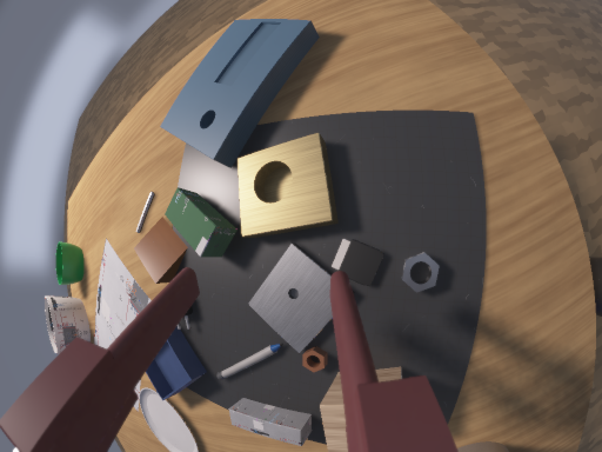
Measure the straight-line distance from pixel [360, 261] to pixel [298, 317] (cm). 7.0 centimetres
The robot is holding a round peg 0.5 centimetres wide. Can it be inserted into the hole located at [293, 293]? yes
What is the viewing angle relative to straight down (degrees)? 23°
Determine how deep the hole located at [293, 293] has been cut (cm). 0.5 centimetres
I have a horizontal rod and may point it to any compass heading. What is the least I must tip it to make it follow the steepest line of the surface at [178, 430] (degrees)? 1°
